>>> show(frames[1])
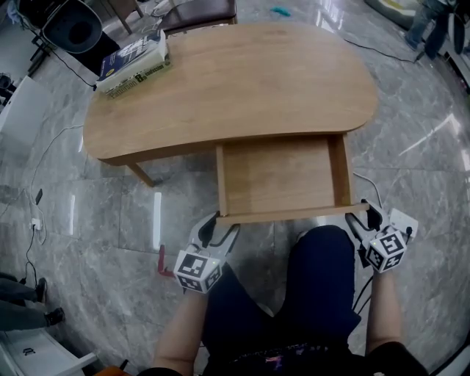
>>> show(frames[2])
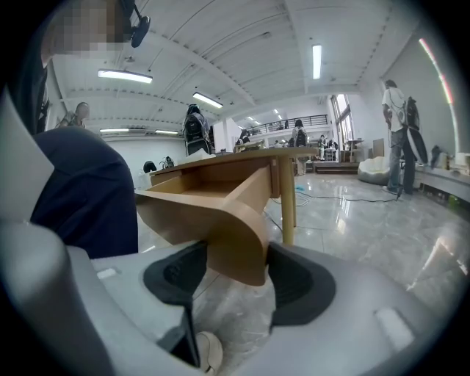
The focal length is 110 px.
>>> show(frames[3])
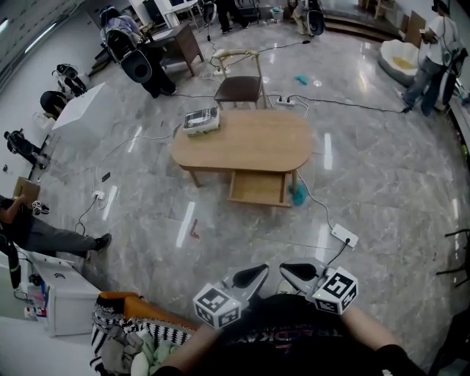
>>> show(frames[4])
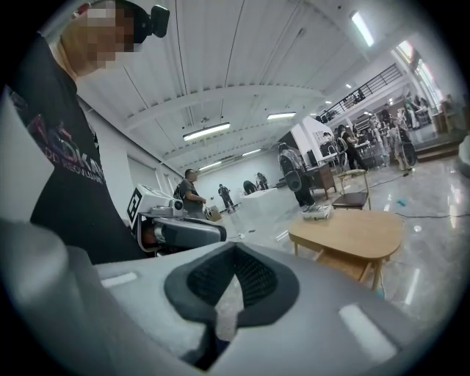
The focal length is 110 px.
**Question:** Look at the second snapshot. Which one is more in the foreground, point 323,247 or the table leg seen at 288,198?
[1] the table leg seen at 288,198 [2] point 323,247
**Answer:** [1] the table leg seen at 288,198

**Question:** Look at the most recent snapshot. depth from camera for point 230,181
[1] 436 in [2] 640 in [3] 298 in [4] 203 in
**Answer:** [4] 203 in

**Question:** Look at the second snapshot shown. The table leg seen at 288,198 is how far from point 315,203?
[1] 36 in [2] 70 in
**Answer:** [1] 36 in

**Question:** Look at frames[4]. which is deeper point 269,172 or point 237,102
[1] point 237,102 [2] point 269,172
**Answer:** [2] point 269,172

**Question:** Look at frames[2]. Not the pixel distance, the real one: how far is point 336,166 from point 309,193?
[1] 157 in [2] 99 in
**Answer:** [2] 99 in

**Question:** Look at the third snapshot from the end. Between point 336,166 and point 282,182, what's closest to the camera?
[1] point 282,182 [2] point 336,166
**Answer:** [1] point 282,182

